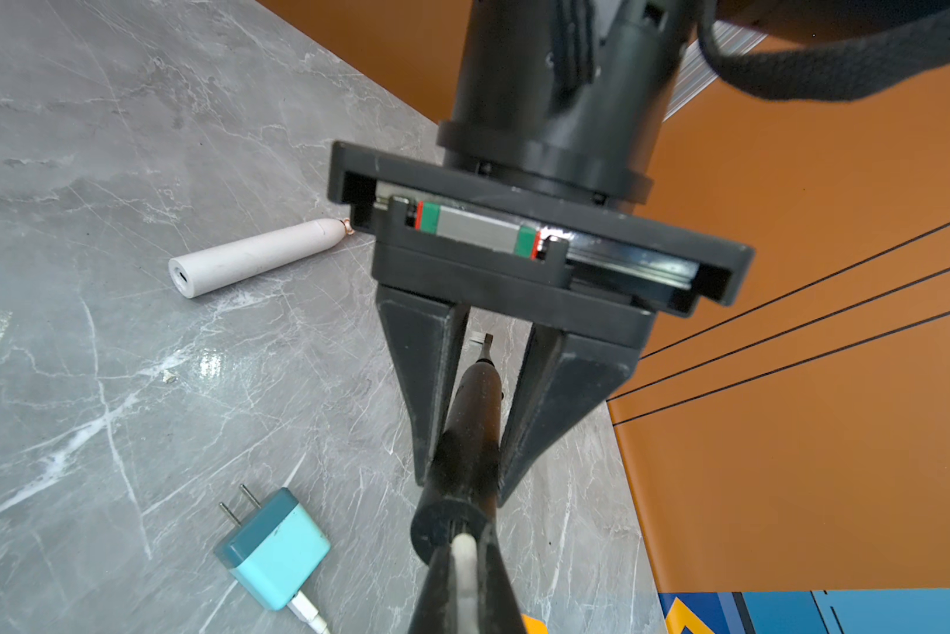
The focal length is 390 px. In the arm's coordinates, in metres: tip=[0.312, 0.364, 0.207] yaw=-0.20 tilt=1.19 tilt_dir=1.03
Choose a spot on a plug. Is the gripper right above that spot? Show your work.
Plug: pixel (274, 549)
Spot straight below the gripper: (254, 599)
Error right in the image ≈ 0.002 m
Error up in the image ≈ 0.021 m
Image right, in the arm's axes = (cos(yaw), sin(yaw)) = (cos(-0.20), sin(-0.20)) = (0.980, -0.199)
Image up, in the arm's axes = (-sin(yaw), cos(yaw)) = (0.199, 0.980)
Move = error right × image right + error up × image up = 0.002 × (0.980, -0.199) + 0.021 × (0.199, 0.980) = (0.006, 0.020) m
Target = tip + move = (0.312, 0.364) + (0.006, 0.020) = (0.318, 0.384) m
Distance to move = √(0.006² + 0.020²) = 0.021 m
Lined up (within 0.02 m)? 0.021 ≥ 0.02, so no
